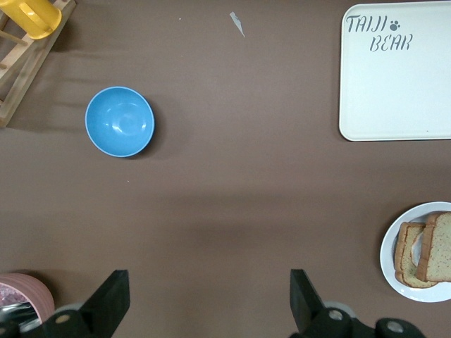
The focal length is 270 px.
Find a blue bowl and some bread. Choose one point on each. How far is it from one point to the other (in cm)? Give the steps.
Blue bowl: at (120, 121), depth ≈ 56.0 cm
Bread: at (411, 232), depth ≈ 55.3 cm
Gap in the image plane ≈ 63.8 cm
Depth gap = 56.0 - 55.3 = 0.7 cm
Straight-line distance = √(gap in the image plane² + depth gap²) = √(63.8² + 0.7²) = 63.8 cm
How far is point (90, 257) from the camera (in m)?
0.615
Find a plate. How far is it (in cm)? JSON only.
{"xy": [439, 292], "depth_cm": 57.7}
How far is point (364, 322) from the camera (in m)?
0.619
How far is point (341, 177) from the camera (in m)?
0.578
